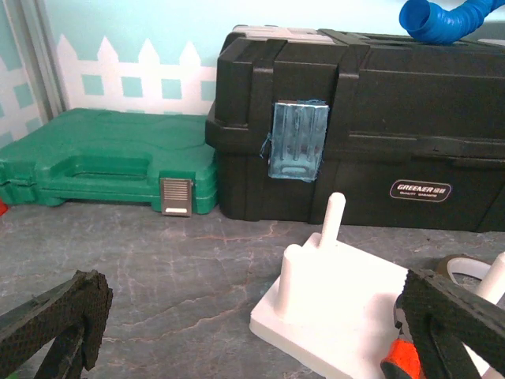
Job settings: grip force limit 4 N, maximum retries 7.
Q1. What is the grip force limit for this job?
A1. The grip force limit is 4 N.

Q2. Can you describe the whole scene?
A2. A green plastic case and a large black case sit at the back of a grey surface, in front of a pale blue wall with a white picket fence pattern. Nearer the camera is a white board with upright pegs, with a roll of tape and a red and black object close to it. Dark gripper fingers reach in from both sides, and a bright blue tube rests on top of the black case.

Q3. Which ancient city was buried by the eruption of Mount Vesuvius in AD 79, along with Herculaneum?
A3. Pompeii was buried by that eruption.

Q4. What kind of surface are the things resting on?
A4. A grey, stone-patterned surface

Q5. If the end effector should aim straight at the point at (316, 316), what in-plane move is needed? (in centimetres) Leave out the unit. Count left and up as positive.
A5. (-4.1, -10.6)

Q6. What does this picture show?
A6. It shows a robot gripper's view of a grey surface holding a green plastic case, a large black case and a white board with upright pegs.

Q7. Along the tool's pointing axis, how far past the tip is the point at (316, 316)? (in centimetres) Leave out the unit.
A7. 9.2

